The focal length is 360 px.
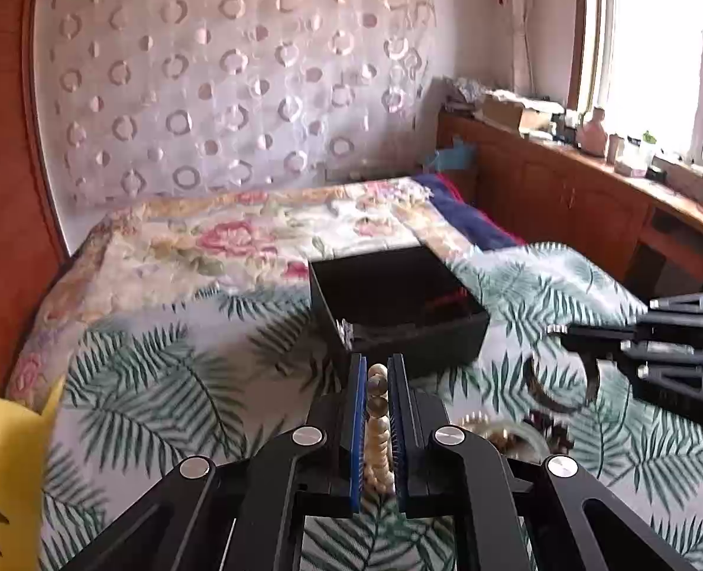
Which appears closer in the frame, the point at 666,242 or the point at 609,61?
the point at 666,242

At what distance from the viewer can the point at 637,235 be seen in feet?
3.474

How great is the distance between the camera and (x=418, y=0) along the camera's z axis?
1.655 m

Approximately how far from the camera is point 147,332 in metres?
0.342

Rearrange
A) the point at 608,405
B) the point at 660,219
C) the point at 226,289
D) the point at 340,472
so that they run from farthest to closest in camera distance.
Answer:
the point at 660,219 > the point at 226,289 > the point at 608,405 > the point at 340,472

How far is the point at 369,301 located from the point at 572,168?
1402 millimetres

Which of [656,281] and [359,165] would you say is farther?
[359,165]

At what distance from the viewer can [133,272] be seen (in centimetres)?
89.5

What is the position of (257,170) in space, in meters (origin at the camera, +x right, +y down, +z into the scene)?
(-0.556, -0.665, 2.004)

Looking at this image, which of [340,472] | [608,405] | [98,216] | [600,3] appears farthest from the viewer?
[98,216]

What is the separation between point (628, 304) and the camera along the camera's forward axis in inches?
14.86

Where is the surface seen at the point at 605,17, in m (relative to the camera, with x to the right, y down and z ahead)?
(1.368, -1.477, 1.206)

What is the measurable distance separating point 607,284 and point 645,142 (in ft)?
4.511

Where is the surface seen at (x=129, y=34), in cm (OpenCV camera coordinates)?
(-121.0, -130.1, 130.9)

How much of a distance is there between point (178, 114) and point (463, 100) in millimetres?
1666

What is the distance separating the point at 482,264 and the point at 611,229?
1.140m

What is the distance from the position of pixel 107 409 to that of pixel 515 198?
6.078 ft

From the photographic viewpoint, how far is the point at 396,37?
1.761 metres

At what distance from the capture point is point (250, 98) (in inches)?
69.29

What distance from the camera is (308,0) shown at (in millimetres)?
1524

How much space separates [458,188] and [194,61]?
1626 millimetres

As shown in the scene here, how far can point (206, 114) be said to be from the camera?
172.5 cm

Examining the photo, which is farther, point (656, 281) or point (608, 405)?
point (656, 281)
